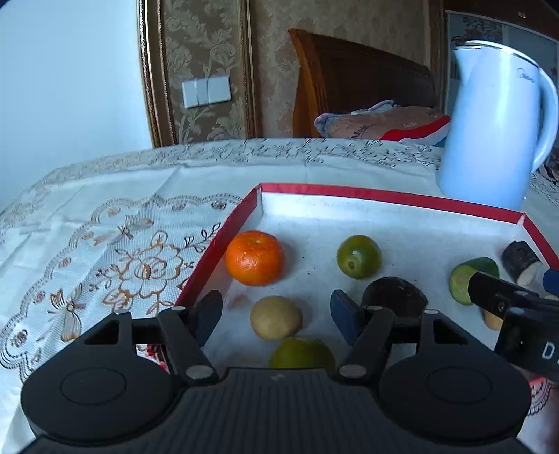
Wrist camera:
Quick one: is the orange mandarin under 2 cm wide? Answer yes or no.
no
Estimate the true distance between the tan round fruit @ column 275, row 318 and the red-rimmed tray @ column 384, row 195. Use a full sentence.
The distance separating the tan round fruit and the red-rimmed tray is roughly 16.3 cm.
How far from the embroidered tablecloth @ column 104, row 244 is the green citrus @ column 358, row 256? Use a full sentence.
A string stretched from the green citrus to the embroidered tablecloth would measure 25.2 cm.
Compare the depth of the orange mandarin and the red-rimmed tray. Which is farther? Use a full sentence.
Out of the orange mandarin and the red-rimmed tray, the one further from the camera is the red-rimmed tray.
